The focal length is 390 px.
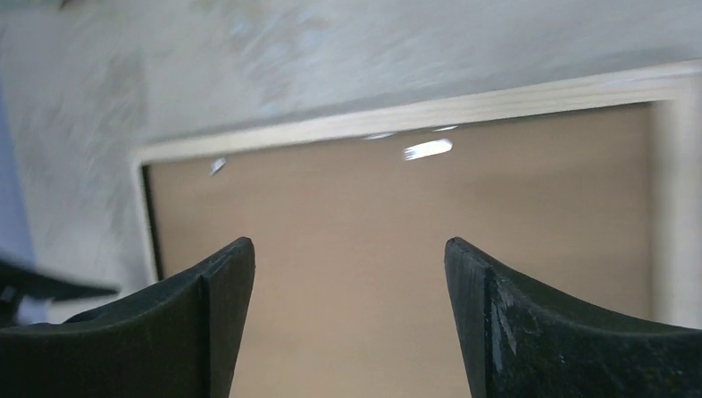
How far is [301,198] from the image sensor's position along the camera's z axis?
0.298m

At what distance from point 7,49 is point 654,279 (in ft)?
2.590

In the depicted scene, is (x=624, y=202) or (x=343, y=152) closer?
(x=624, y=202)

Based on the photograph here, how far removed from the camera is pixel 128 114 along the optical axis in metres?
0.416

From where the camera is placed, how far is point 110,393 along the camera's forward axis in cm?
6.2

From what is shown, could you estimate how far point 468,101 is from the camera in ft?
0.725

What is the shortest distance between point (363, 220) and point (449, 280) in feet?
0.430

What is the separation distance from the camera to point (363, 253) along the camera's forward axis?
0.273 meters

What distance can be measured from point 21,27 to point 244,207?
471 millimetres

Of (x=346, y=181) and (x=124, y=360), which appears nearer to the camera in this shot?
(x=124, y=360)

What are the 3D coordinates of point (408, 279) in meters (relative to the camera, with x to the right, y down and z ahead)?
(0.038, 0.053, 0.257)

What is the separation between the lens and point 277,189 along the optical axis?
0.310m

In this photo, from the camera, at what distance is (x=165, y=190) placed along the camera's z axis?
1.292ft

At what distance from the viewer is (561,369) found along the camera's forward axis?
0.066m

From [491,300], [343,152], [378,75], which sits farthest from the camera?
[343,152]

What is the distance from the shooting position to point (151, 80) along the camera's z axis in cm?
38.5

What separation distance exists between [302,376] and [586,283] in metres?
0.230

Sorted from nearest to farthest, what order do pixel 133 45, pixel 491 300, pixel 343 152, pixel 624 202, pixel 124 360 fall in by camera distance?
pixel 124 360, pixel 491 300, pixel 624 202, pixel 343 152, pixel 133 45

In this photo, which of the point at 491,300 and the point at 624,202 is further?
the point at 624,202

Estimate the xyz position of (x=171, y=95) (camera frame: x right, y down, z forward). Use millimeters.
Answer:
(-170, -98, 370)

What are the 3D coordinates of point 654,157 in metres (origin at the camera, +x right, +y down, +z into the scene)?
(0.142, -0.019, 0.178)

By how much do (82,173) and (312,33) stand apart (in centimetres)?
39.0

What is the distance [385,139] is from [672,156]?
5.85 inches
